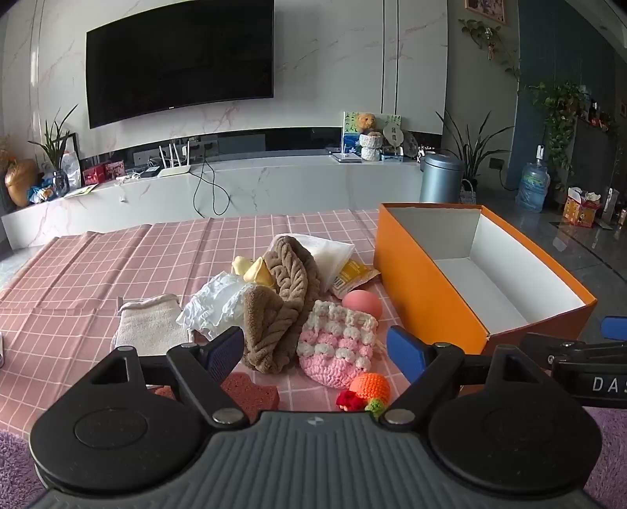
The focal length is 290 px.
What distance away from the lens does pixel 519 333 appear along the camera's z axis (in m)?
0.211

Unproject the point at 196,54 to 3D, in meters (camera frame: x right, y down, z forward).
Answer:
(-0.659, -1.155, 1.212)

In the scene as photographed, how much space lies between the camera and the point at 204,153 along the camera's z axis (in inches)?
62.72

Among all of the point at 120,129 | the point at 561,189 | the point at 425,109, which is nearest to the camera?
the point at 120,129

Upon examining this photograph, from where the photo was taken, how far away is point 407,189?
1712mm

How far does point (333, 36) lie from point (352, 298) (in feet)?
5.623

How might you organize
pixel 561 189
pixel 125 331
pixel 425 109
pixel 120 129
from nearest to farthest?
1. pixel 125 331
2. pixel 120 129
3. pixel 425 109
4. pixel 561 189

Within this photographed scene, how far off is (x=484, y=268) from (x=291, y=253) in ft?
1.167

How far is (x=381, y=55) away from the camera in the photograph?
1456 mm

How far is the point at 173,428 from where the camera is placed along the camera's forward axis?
0.053 meters

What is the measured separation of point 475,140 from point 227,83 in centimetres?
177.8

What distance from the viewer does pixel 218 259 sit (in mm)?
517

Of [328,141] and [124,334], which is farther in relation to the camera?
[328,141]

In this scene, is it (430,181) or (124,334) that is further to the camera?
(430,181)

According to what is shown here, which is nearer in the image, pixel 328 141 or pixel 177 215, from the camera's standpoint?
pixel 177 215

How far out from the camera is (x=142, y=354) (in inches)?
12.36

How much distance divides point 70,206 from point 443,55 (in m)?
2.632

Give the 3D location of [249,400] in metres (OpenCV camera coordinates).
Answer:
(-0.062, 0.129, 0.248)

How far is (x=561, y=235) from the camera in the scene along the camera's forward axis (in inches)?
62.53

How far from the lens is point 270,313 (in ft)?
1.014

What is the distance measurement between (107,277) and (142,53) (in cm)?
151.5

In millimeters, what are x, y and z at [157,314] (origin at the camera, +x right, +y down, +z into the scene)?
(-216, 71, 353)

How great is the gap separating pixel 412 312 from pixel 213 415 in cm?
32.6
